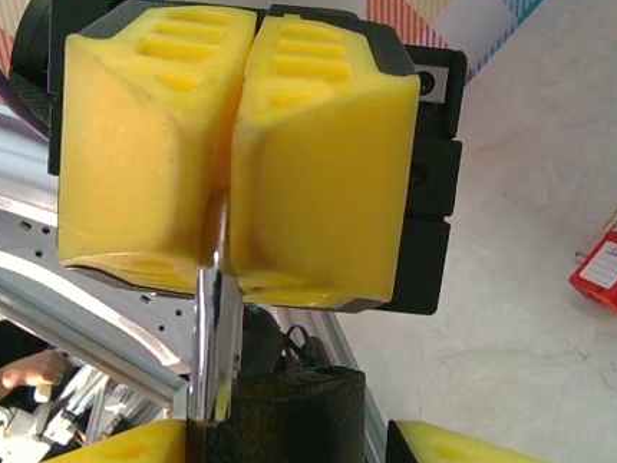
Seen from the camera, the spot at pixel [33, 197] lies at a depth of 0.306 meters.
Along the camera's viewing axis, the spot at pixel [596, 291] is 0.368 meters out.
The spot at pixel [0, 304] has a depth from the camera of 0.640 meters.
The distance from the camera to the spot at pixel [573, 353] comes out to 0.378 meters.
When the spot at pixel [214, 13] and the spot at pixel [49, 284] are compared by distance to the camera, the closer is the spot at pixel [214, 13].
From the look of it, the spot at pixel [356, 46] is 0.089 meters from the camera.
